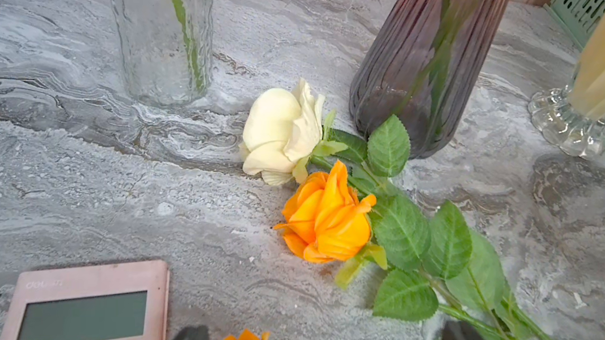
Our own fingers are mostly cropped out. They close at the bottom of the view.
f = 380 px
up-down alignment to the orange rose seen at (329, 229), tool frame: Down: 7 cm
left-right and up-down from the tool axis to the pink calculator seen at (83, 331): Left: 13 cm and down: 10 cm
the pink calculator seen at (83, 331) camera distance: 20 cm
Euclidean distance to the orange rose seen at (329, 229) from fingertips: 13 cm
